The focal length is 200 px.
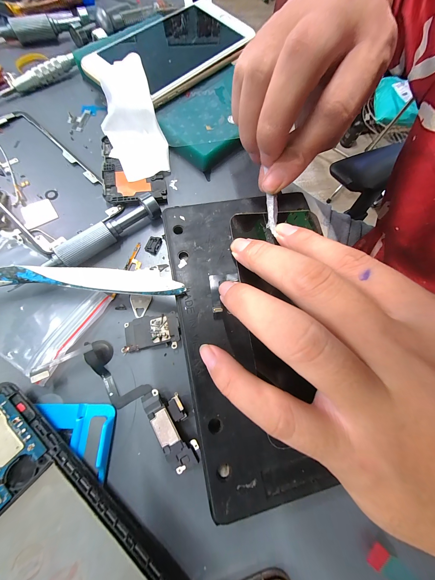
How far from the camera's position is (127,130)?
0.175 metres

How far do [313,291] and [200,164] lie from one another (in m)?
0.148

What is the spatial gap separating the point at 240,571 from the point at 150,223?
210mm

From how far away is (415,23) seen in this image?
20.5 centimetres

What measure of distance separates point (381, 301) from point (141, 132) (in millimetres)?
216

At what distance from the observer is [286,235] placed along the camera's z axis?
132 millimetres

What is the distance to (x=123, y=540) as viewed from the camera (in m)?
0.088

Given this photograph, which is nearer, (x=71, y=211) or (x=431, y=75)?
(x=71, y=211)

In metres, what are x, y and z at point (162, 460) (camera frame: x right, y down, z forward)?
(-0.030, 0.092, 0.109)

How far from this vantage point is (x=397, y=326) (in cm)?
7.8

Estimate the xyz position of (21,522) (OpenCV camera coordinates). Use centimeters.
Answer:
(-8.5, 10.0, 8.7)

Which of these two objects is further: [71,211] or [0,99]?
[0,99]

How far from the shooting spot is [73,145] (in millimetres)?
170

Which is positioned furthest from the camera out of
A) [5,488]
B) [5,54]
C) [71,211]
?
[5,54]

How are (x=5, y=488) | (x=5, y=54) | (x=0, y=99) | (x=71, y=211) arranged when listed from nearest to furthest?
(x=5, y=488) < (x=71, y=211) < (x=0, y=99) < (x=5, y=54)

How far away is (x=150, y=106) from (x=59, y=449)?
23.1 centimetres

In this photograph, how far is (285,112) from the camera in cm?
10.3

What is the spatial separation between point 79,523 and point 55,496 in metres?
0.016

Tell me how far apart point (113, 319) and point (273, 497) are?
13.0 cm

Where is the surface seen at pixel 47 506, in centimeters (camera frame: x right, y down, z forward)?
(-7.6, 9.7, 9.0)

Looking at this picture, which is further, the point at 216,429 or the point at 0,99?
the point at 0,99

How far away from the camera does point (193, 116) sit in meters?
0.169

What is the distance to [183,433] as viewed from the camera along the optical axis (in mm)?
112
